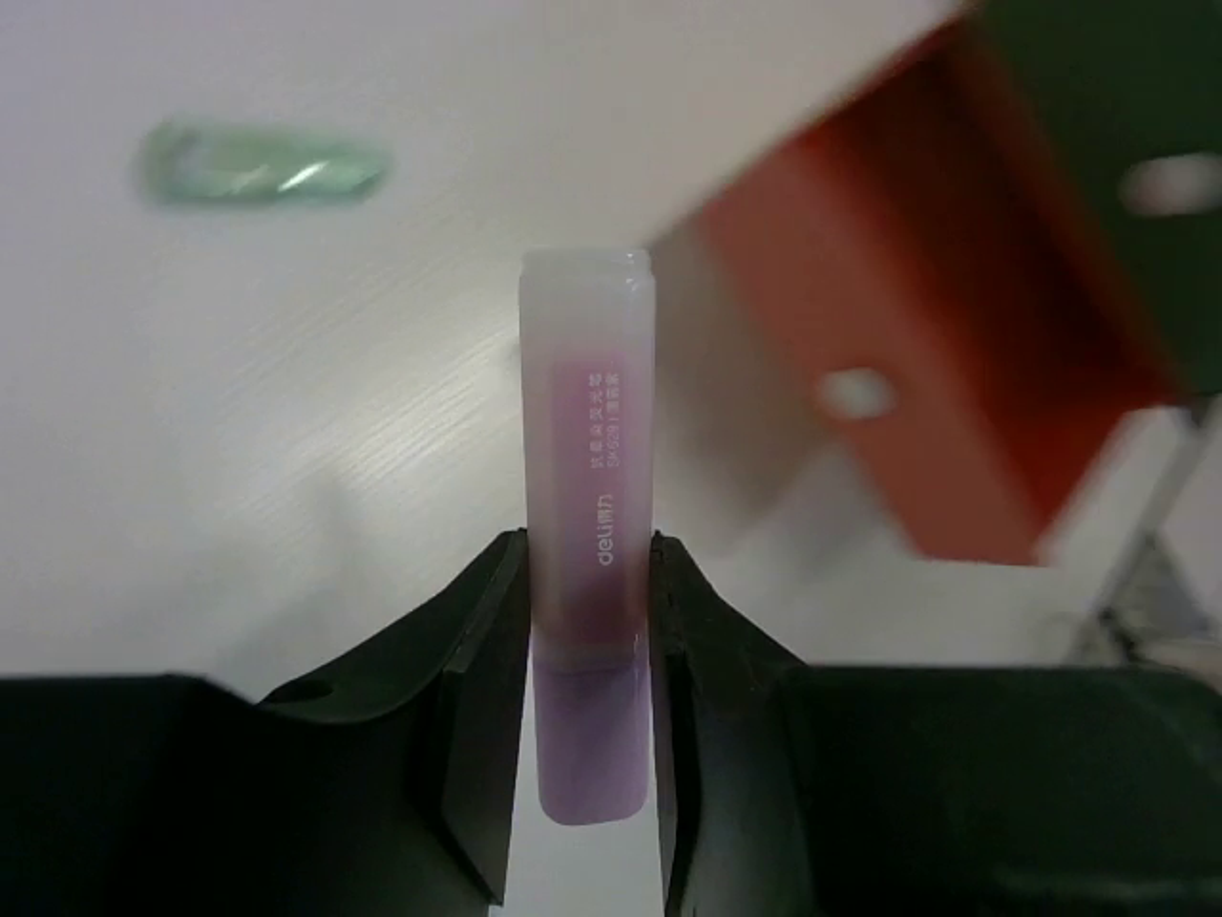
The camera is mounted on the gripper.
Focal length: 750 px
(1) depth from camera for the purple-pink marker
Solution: 12.4 centimetres
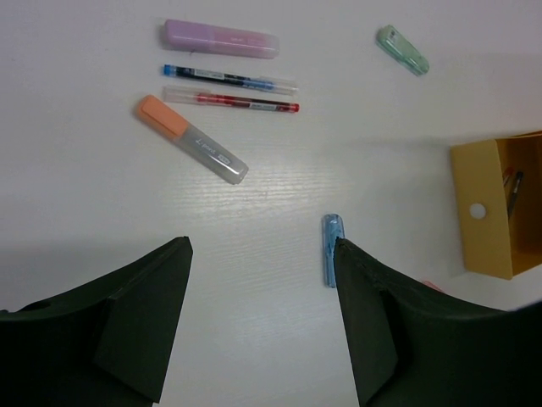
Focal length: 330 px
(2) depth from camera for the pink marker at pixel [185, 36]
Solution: 30.9 centimetres
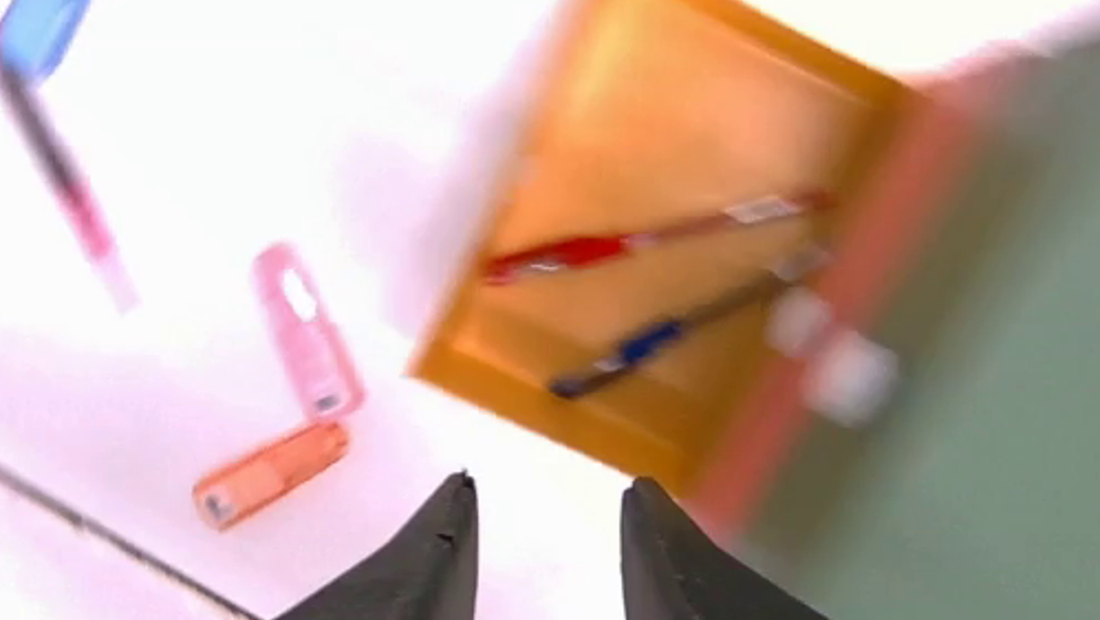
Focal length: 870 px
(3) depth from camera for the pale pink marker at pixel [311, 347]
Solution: 40.6 centimetres
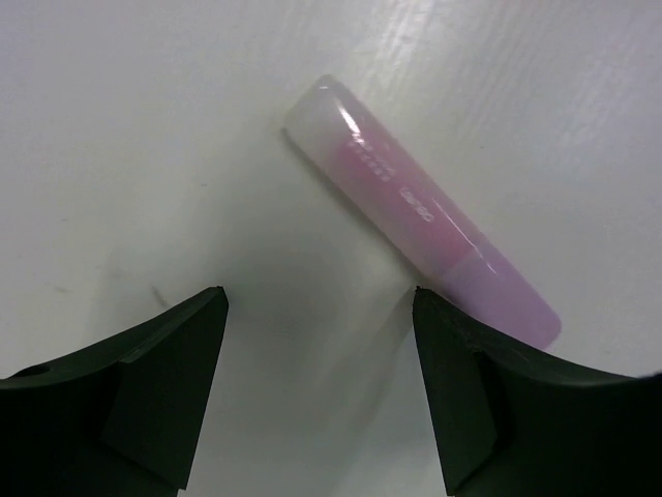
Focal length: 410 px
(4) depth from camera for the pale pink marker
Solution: 13.5 centimetres
